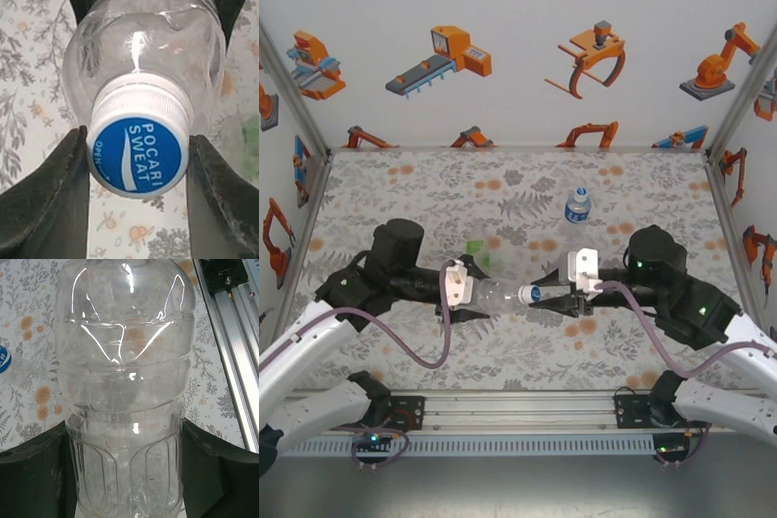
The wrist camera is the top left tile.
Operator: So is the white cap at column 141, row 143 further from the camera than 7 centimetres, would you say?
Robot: yep
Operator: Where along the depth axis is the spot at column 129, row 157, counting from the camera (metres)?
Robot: ~0.136 metres
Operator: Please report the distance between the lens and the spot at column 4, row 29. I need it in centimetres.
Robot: ~51.2 centimetres
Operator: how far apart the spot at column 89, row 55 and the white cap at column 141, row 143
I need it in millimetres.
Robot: ~52 millimetres
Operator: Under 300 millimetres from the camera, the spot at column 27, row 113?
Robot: nope
